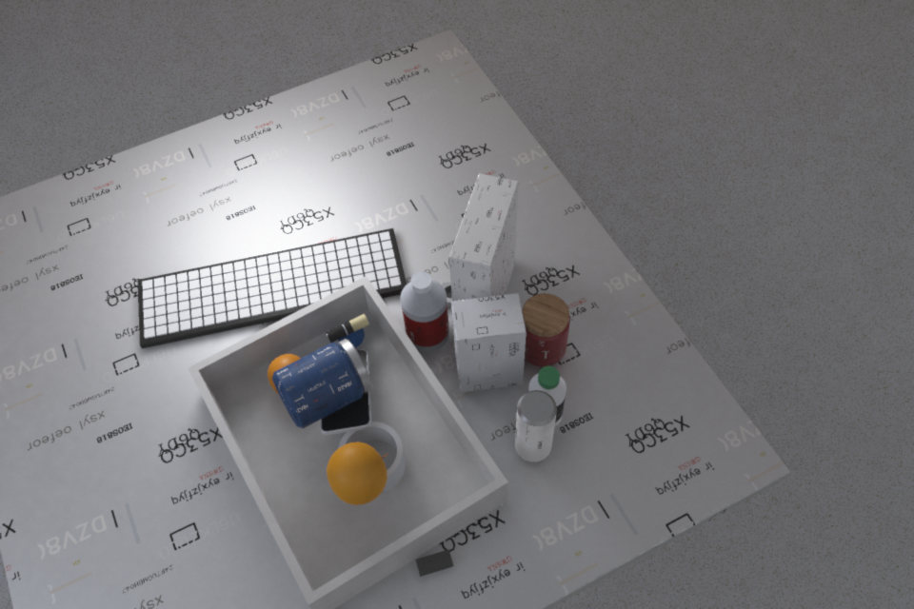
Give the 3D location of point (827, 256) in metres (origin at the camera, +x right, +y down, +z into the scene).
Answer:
(0.956, -0.124, 2.223)

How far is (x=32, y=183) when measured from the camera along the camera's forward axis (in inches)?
96.57

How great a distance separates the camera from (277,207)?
152.1 centimetres

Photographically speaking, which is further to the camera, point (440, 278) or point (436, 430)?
point (440, 278)

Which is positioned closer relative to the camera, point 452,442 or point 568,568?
point 568,568

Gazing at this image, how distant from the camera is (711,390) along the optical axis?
1.301m

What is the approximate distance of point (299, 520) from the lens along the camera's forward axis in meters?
1.214

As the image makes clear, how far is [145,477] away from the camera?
125.9cm

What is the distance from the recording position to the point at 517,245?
1.458m

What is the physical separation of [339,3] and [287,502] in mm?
2045

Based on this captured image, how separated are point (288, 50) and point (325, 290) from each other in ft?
5.091

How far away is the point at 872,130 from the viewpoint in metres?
2.447

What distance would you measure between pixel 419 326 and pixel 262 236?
374 millimetres

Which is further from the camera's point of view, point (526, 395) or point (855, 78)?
point (855, 78)

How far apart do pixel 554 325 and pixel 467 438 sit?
20.7 cm

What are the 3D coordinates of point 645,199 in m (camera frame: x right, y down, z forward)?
(0.514, -0.286, 2.343)

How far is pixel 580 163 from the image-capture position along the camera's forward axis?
2.421 meters
